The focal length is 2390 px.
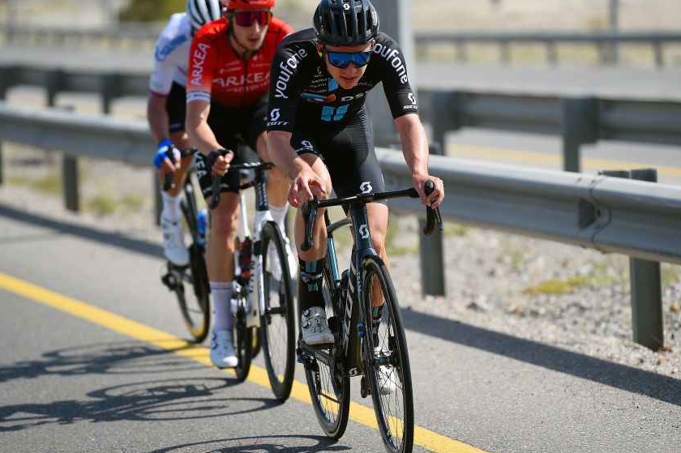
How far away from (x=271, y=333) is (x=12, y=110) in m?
13.7

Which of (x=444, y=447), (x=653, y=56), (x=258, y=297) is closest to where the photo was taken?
(x=444, y=447)

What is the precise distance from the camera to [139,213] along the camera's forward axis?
24.6 metres

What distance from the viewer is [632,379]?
11846 mm

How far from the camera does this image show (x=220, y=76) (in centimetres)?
1260

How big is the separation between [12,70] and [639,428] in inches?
1013

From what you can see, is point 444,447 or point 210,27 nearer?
point 444,447

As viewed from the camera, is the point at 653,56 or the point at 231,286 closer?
the point at 231,286

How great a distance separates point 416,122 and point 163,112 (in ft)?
14.5

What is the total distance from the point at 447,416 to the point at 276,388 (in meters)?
1.23

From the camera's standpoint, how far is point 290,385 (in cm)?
1177

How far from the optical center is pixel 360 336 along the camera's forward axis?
32.7 feet

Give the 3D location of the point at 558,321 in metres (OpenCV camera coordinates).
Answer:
(1.38, 0.60, 15.10)

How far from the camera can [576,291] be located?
16.4 m

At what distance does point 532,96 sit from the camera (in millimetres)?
23549

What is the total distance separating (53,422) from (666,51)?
195 ft

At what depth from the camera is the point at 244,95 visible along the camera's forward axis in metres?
12.9

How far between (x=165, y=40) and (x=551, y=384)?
3782 mm

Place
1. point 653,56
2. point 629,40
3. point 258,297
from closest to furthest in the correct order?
1. point 258,297
2. point 629,40
3. point 653,56

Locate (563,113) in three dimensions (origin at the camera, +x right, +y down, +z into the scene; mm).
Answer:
(2043, -1031, 21846)

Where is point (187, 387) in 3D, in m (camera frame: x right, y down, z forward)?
(-0.81, 0.85, 12.61)

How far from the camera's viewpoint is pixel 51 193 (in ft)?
90.4
